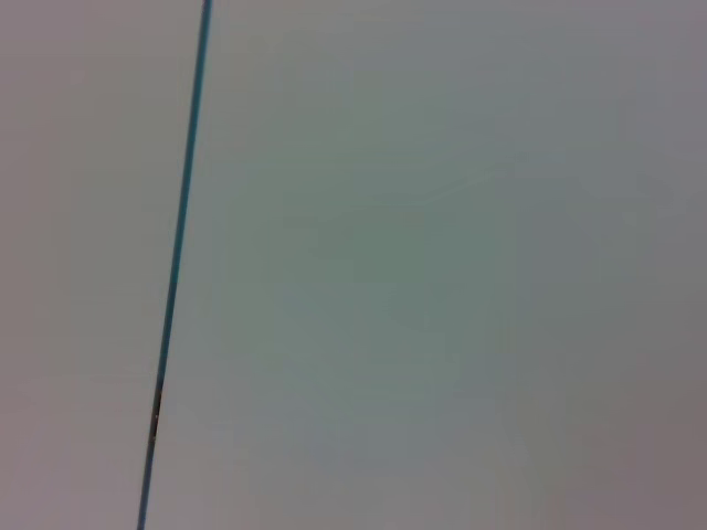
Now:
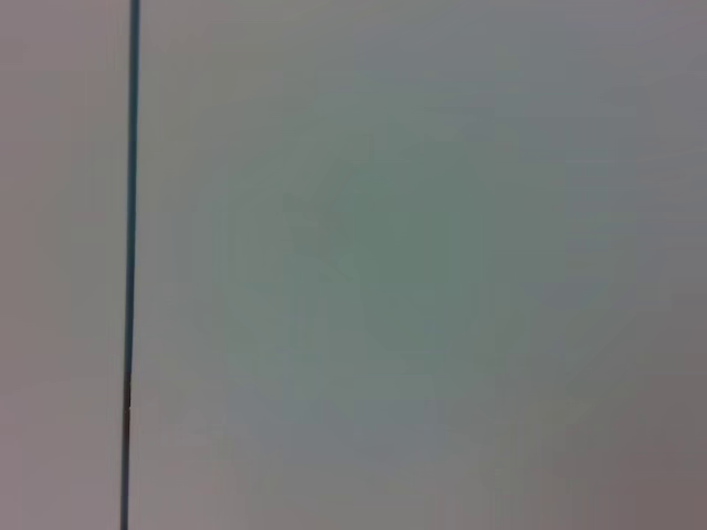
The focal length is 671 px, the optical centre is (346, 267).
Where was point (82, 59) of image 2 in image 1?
[148, 85]
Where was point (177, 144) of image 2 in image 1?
[228, 170]
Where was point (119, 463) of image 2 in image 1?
[142, 470]
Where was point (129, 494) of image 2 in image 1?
[149, 502]
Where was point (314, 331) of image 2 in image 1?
[340, 358]
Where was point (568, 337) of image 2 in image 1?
[583, 383]
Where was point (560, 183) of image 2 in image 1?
[586, 235]
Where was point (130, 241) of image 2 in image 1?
[175, 258]
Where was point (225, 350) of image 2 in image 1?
[254, 369]
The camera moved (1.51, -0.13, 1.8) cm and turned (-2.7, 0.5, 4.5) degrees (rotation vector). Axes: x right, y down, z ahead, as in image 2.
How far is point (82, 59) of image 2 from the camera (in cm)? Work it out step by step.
Same point in image 1: (148, 85)
Lens distortion: small
Corrected for the turn = (148, 85) rotated by (2.7, -0.5, -4.5) degrees = (124, 67)
Parallax in x = 124 - 82 = 42 px
Pixels from centre = 124 - 346 = -222 px
Depth = (focal length · move right - pixels from centre · move ahead) / parallax = (671 · 1.51 - (-222) · 1.8) / 42 = (1013.21 - (-399.6)) / 42 = 1412.81 / 42 = 33.6 cm
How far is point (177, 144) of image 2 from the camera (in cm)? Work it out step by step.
Same point in image 1: (228, 170)
Lens distortion: small
Corrected for the turn = (228, 170) rotated by (2.7, -0.5, -4.5) degrees = (212, 147)
Parallax in x = 212 - 177 = 35 px
Pixels from centre = 212 - 346 = -134 px
Depth = (focal length · move right - pixels from centre · move ahead) / parallax = (671 · 1.51 - (-134) · 1.8) / 35 = (1013.21 - (-241.2)) / 35 = 1254.41 / 35 = 35.8 cm
